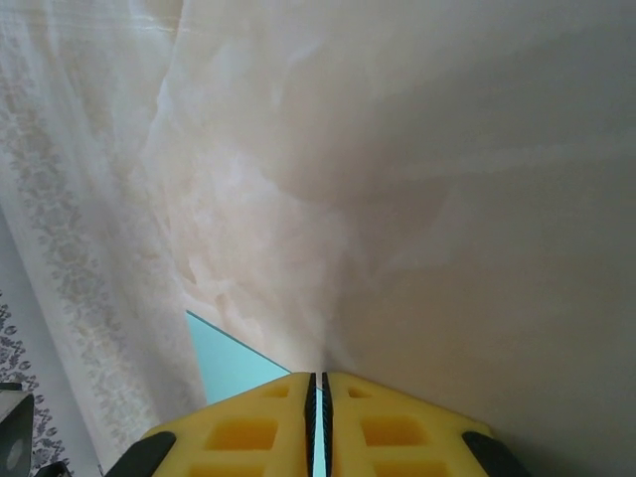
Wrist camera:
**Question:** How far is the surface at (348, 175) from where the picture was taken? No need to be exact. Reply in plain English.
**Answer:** It's about 7 cm away.

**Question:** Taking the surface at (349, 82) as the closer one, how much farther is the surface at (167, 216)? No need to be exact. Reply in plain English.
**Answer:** Depth difference is 7 cm.

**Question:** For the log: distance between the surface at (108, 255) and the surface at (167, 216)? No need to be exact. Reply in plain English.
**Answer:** approx 9 cm

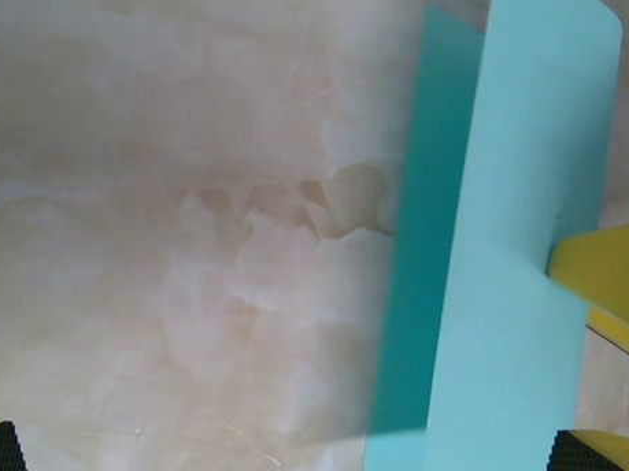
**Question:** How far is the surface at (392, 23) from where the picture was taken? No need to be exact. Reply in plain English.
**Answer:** It's about 21 cm away.

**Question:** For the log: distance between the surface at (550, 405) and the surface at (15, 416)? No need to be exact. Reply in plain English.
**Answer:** approx 18 cm

